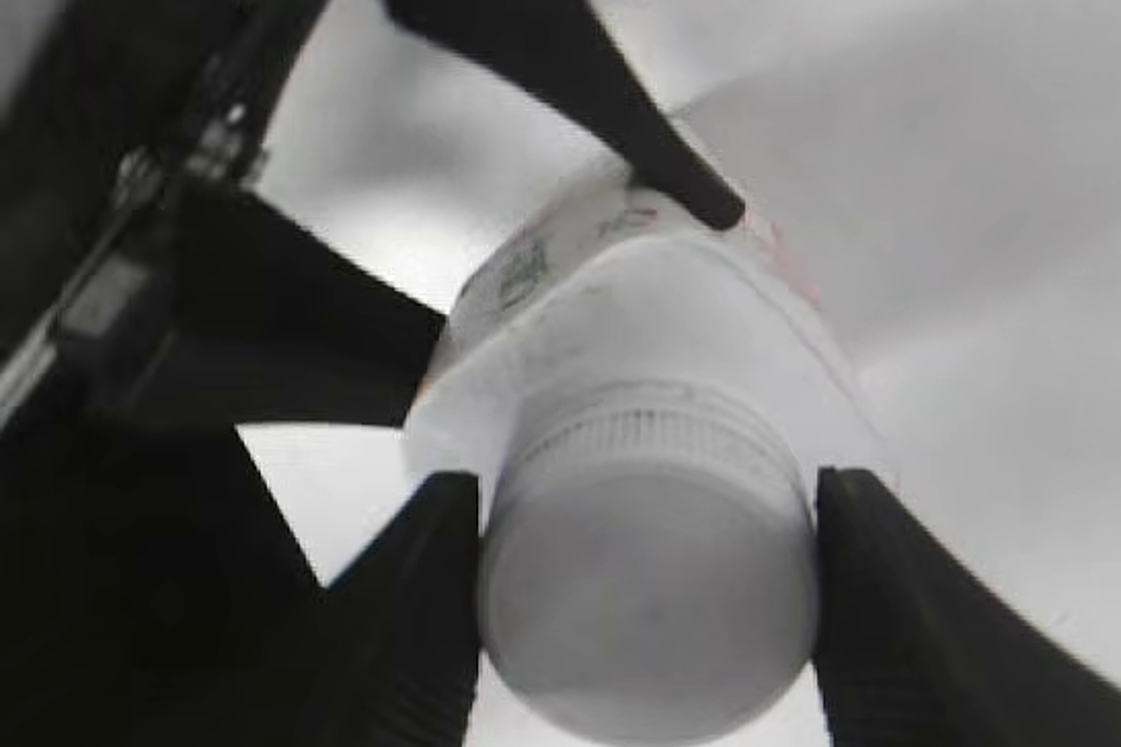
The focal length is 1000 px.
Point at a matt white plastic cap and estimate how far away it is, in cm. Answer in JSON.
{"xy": [649, 577], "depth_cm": 10.6}
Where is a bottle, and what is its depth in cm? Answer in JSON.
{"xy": [641, 382], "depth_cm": 12.2}
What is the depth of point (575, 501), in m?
0.105
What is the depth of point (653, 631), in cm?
10.7
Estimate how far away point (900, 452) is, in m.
0.233
